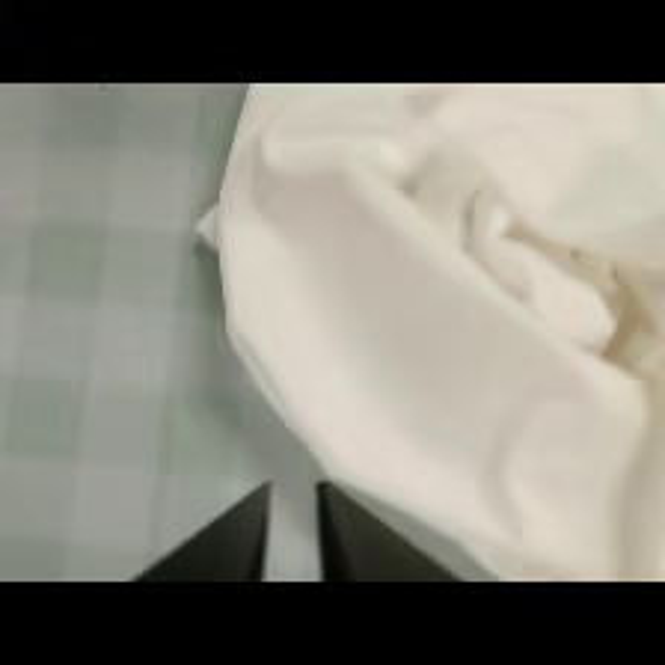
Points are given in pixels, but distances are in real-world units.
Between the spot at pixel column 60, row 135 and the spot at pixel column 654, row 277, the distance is 315 millimeters.
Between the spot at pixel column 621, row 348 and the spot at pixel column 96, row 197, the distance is 282 millimeters.
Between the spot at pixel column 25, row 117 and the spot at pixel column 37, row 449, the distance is 180 millimeters.
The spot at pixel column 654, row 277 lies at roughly 333 millimeters from the camera.
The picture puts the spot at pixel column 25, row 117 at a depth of 371 millimeters.
